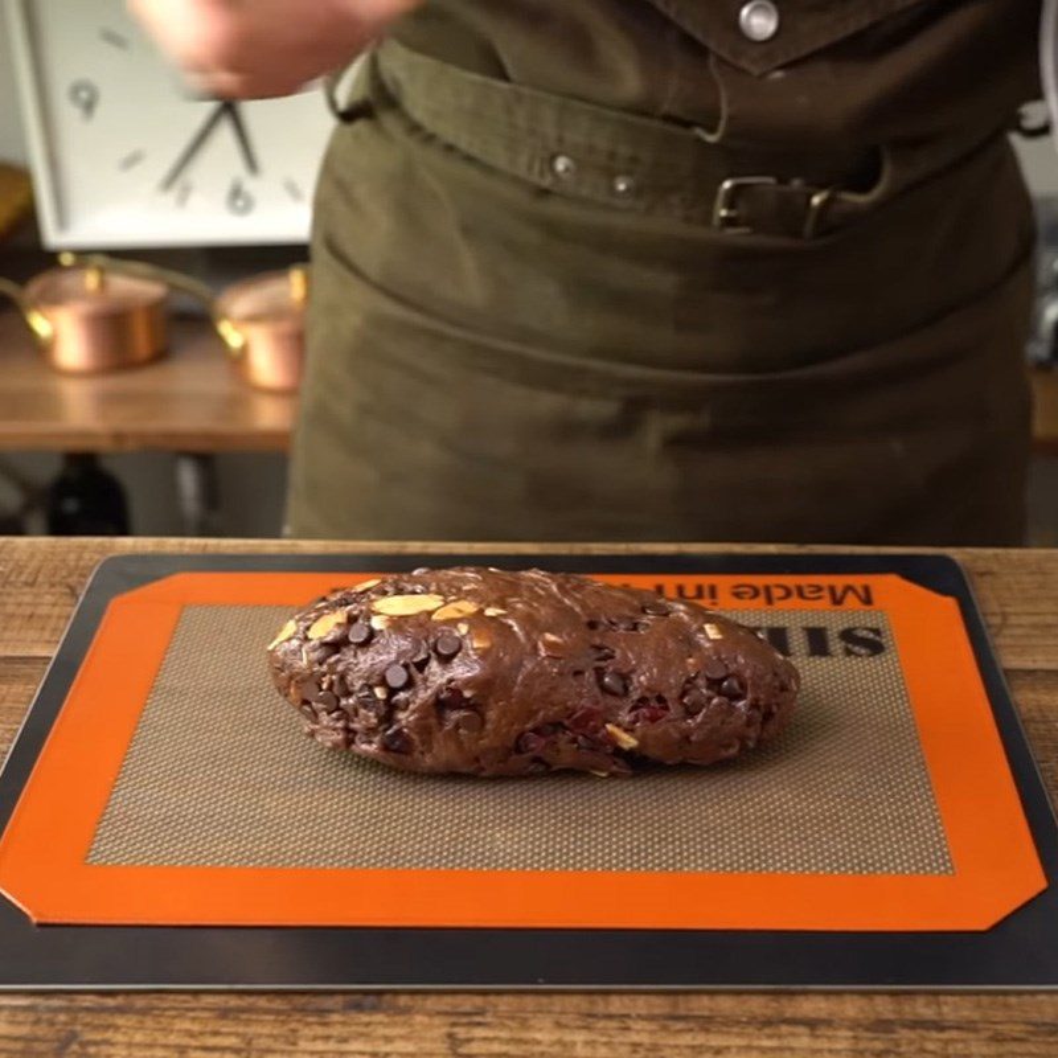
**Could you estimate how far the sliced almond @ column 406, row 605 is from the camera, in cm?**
84.6 centimeters.

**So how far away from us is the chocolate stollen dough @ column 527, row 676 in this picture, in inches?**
32.7 inches.

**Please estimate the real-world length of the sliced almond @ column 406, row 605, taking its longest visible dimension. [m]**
0.025 meters.

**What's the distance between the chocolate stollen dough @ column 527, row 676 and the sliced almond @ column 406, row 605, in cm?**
5.1 centimeters.

